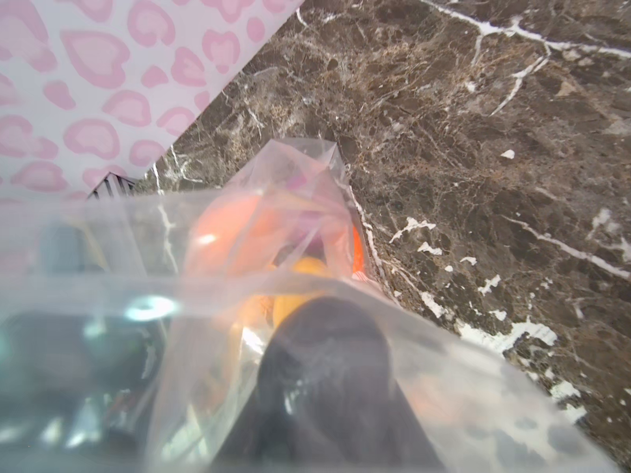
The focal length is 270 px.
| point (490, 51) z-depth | 275 mm |
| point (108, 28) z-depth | 365 mm |
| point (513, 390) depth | 203 mm |
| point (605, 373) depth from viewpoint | 185 mm |
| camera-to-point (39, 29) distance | 334 mm |
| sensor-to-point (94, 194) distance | 489 mm |
